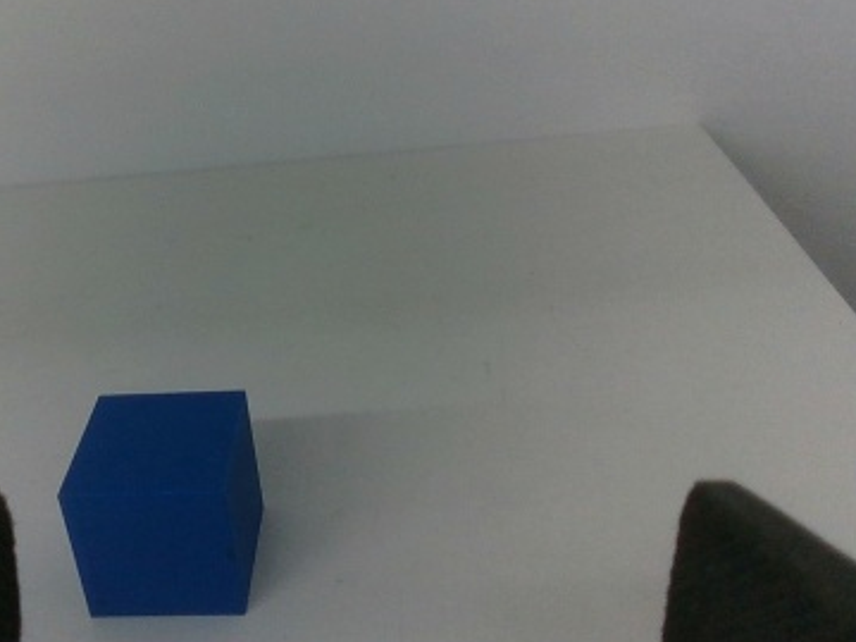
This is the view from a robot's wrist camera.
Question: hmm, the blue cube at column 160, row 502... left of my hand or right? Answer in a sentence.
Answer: From the hand's current position, the blue cube at column 160, row 502 is to the left.

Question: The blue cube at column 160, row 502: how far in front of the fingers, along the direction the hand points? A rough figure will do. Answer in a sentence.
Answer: Ignoring sideways offset, the blue cube at column 160, row 502 is ahead of the fingertips along the gripper's axis by 7 inches.

